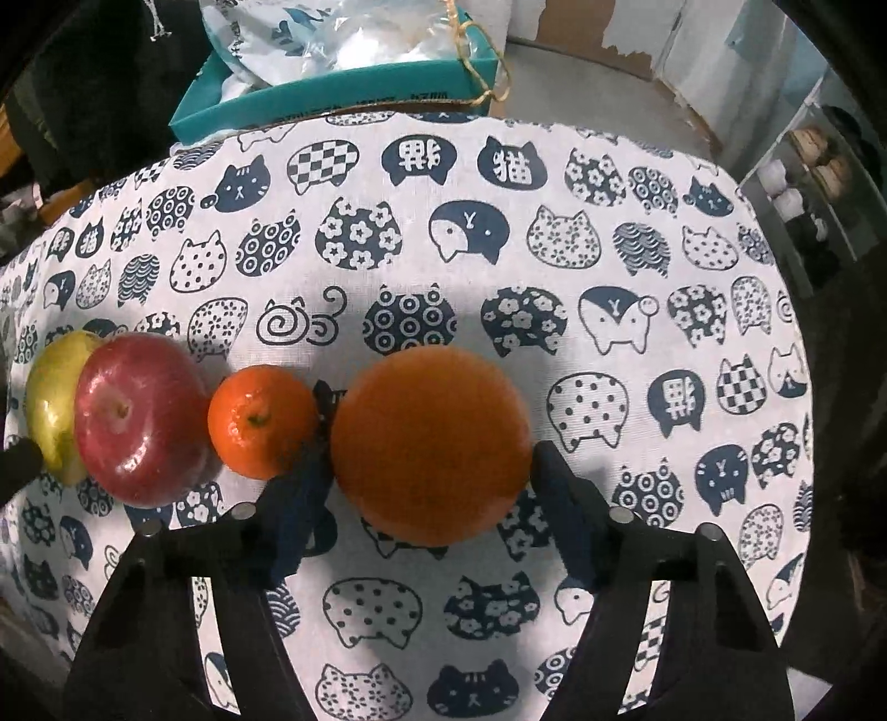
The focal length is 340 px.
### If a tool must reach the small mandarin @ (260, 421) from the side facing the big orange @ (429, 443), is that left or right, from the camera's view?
right

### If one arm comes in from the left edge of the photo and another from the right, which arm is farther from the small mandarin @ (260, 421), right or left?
right

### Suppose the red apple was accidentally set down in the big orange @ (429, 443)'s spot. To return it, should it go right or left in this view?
left

